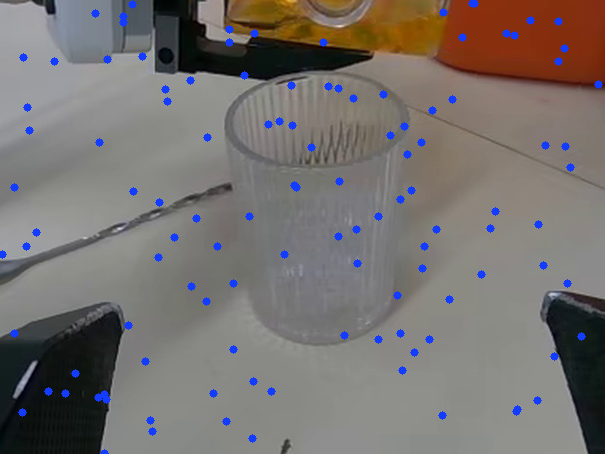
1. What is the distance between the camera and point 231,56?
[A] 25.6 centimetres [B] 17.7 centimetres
A
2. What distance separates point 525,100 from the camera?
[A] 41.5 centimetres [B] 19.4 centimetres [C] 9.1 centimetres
A
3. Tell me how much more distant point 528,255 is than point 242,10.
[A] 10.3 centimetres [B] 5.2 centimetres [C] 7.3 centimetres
C
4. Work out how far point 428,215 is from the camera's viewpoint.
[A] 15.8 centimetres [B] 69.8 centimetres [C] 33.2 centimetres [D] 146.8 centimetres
C
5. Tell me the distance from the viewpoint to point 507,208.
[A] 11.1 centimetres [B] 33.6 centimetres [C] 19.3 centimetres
B
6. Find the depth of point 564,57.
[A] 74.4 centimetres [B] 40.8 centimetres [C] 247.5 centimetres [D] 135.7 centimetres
B
